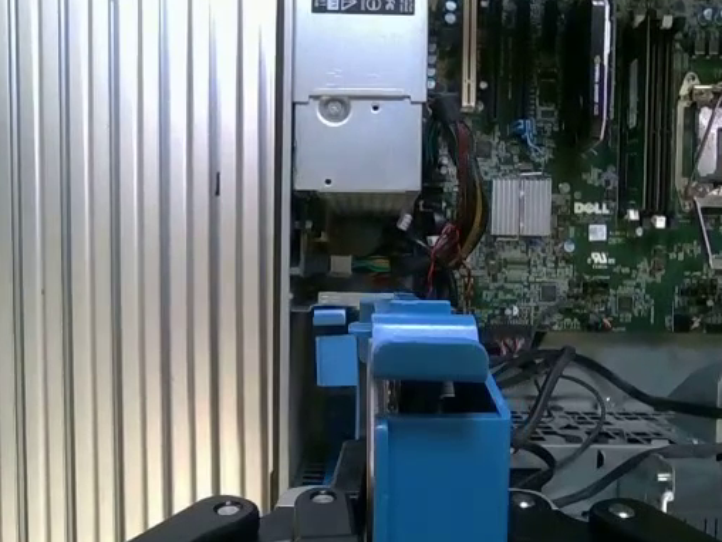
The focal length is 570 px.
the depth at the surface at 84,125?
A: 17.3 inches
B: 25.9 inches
A
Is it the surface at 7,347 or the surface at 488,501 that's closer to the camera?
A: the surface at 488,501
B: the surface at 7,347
A
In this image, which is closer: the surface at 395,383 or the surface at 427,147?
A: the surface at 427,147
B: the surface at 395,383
B
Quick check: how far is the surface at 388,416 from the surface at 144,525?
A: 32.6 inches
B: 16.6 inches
B
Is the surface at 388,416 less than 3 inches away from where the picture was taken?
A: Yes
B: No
B
